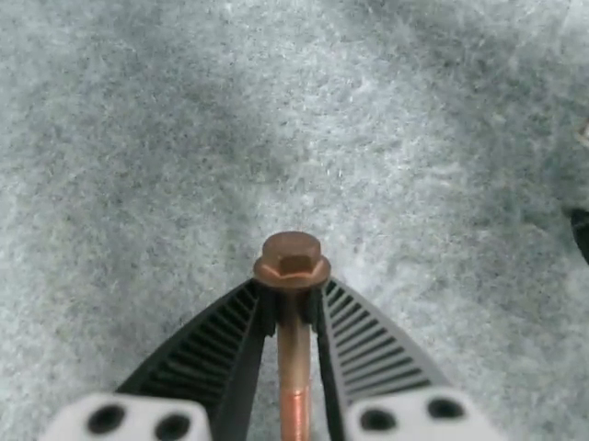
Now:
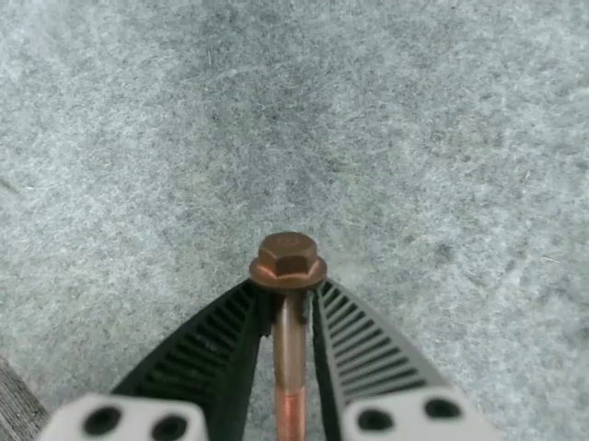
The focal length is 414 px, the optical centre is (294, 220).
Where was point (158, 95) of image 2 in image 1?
[15, 216]
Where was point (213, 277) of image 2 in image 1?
[111, 357]
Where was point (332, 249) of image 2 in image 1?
[206, 293]
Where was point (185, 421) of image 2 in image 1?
on the gripper
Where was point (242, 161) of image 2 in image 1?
[104, 246]
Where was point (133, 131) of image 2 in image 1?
[3, 255]
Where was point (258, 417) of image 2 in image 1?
out of view
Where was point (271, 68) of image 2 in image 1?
[102, 161]
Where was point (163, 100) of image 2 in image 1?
[20, 220]
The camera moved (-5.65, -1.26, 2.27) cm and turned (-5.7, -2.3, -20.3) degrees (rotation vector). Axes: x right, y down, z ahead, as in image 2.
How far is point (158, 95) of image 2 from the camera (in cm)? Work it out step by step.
In image 1: (15, 216)
Lens distortion: small
With the camera's turn undone = (15, 216) rotated by (5.7, 2.3, 20.3) degrees = (59, 83)
Disparity in x = 59 − 158 = -99 px
Pixels from centre = 59 − 294 = -235 px
Depth = (focal length × move right − pixels from centre × move ahead) / disparity = (414 × (-5.65) − (-235) × 2.27) / (-99) = (-2339.1 − (-533.45)) / (-99) = -1805.65 / (-99) = 18.2 cm
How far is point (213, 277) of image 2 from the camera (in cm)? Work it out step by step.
In image 1: (111, 357)
Lens distortion: small
With the camera's turn undone = (111, 357) rotated by (5.7, 2.3, 20.3) degrees = (106, 246)
Disparity in x = 106 − 213 = -107 px
Pixels from centre = 106 − 294 = -188 px
Depth = (focal length × move right − pixels from centre × move ahead) / disparity = (414 × (-5.65) − (-188) × 2.27) / (-107) = (-2339.1 − (-426.76)) / (-107) = -1912.34 / (-107) = 17.9 cm
